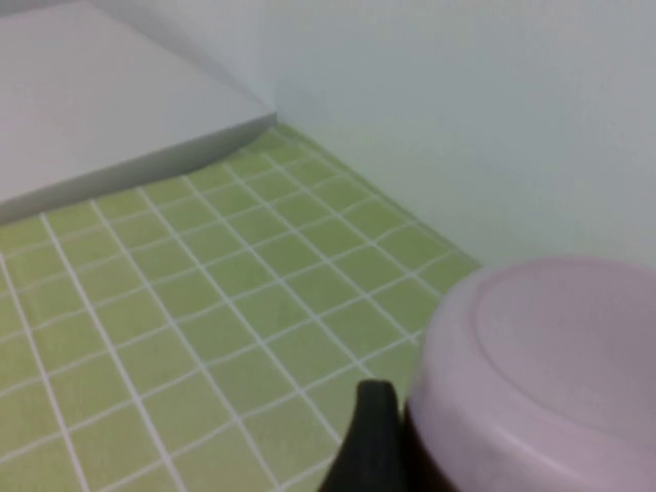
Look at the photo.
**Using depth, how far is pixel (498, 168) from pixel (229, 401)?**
about 241 mm

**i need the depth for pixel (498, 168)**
about 434 mm

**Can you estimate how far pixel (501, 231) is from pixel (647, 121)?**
about 141 mm

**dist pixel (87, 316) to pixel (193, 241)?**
about 107 mm

